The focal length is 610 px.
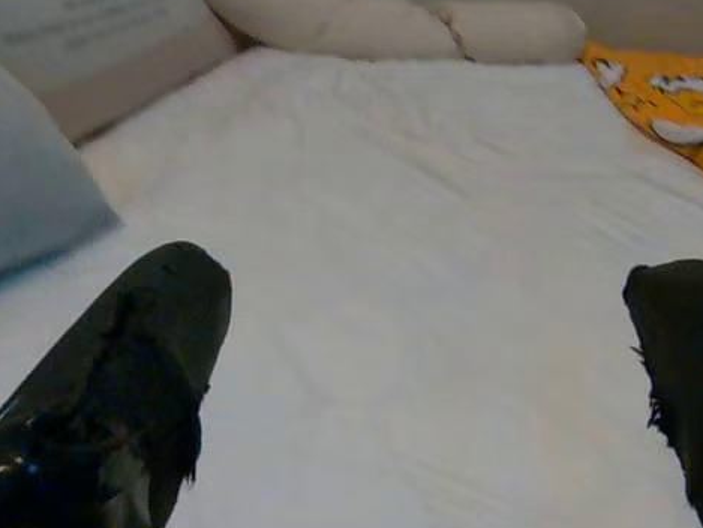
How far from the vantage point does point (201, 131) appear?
76.3 cm

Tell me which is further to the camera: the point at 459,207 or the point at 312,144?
the point at 312,144

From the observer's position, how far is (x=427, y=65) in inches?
42.04

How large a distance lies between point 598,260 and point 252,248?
302mm

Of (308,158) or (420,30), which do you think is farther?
(420,30)

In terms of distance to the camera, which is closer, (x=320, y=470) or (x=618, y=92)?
(x=320, y=470)

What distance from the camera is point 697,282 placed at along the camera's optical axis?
85mm

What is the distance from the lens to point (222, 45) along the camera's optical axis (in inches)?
42.93

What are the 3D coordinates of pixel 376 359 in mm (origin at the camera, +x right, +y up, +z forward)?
(17, -63, 409)

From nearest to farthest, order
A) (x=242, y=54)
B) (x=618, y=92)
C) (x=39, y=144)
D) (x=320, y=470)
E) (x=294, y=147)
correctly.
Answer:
(x=320, y=470)
(x=39, y=144)
(x=294, y=147)
(x=618, y=92)
(x=242, y=54)

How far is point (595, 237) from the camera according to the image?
55.7 cm

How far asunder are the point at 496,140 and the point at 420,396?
47.7 centimetres

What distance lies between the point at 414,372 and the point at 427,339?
0.115 ft

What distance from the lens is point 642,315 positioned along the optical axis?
0.098 meters

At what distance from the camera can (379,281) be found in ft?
1.593

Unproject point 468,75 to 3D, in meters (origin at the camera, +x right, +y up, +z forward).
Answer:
(0.199, 0.320, 1.005)

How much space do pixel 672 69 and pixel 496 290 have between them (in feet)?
2.605

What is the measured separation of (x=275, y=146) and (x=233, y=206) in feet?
0.541

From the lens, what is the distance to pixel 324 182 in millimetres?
643

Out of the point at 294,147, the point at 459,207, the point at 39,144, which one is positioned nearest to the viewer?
the point at 39,144

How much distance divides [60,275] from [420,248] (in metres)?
0.291

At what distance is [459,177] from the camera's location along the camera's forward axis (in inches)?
26.21

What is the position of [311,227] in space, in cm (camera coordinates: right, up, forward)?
(-3.7, 3.4, 55.8)
